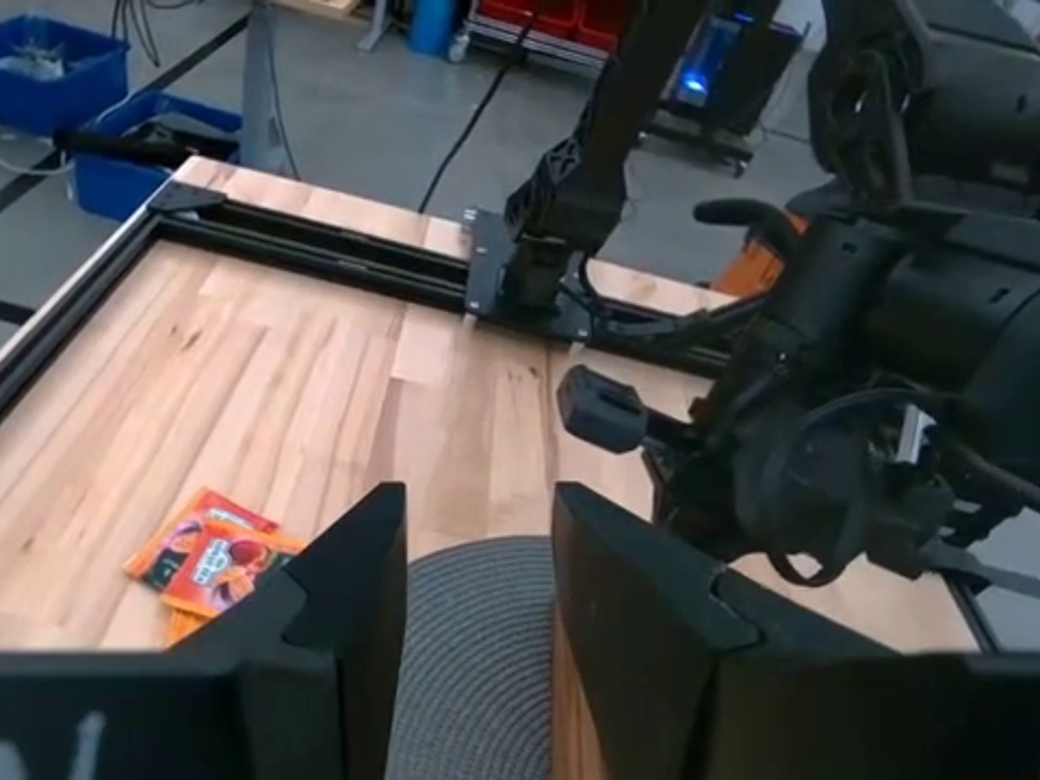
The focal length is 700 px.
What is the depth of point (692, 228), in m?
3.067
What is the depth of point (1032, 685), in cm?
3.5
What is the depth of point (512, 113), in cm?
368.4
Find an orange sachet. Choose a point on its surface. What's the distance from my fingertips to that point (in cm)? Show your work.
Where the fingertips would meet: at (484, 519), depth ≈ 11.0 cm
Orange sachet: at (237, 553), depth ≈ 42.8 cm
Forward = object depth - fingertip depth = 42.8 - 11.0 = 31.8 cm
Right of the fingertips ≈ -12.2 cm
Down from the fingertips ≈ 7.7 cm
Total distance = sqrt(forward^2 + right^2 + down^2) = sqrt(31.8^2 + (-12.2)^2 + 7.7^2) = 34.9 cm
